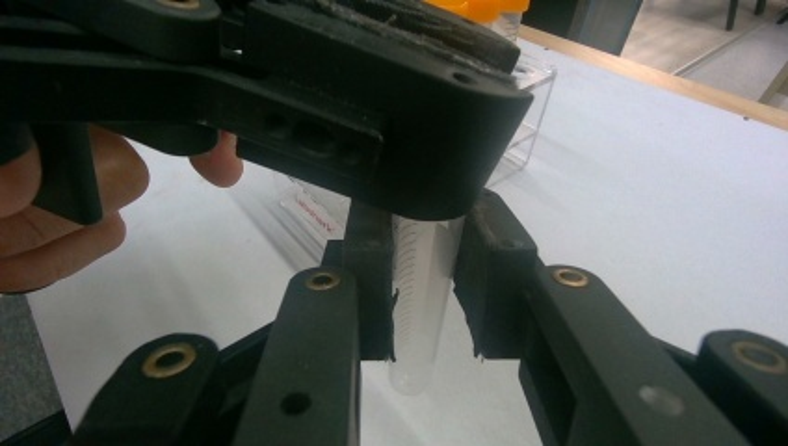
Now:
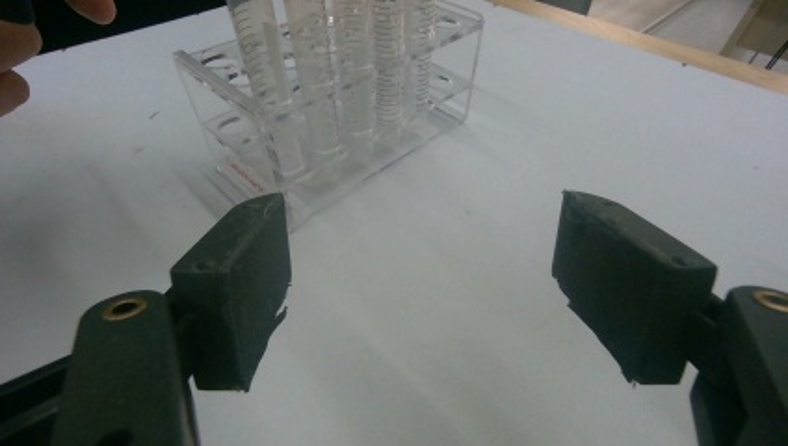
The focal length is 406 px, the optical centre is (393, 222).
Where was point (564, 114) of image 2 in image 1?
[624, 164]
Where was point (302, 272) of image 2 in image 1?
hidden
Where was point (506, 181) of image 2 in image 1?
[570, 232]
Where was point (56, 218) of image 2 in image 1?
[126, 244]
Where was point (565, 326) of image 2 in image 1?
hidden
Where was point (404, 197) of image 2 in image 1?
hidden
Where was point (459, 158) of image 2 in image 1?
[521, 206]
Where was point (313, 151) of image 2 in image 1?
hidden
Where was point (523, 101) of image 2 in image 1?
[581, 149]
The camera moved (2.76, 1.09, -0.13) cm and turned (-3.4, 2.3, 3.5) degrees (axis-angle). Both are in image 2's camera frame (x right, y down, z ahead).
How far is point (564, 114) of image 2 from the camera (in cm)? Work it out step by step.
Match in image 1: (624, 164)
Lens distortion: small
Corrected for the turn = (624, 164) rotated by (3.4, -2.3, -3.5) degrees = (601, 127)
Shift in x = 601 - 564 = 37 px
Pixels from centre = 601 - 393 = 208 px
Depth = (focal length * move right - pixels from centre * move ahead) / shift = (406 * 2.76 - 208 * (-0.13)) / 37 = (1120.56 - (-27.04)) / 37 = 1147.6 / 37 = 31.0 cm
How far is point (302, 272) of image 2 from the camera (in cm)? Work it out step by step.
Match in image 1: hidden, so can't triangulate
Depth: about 20.2 cm
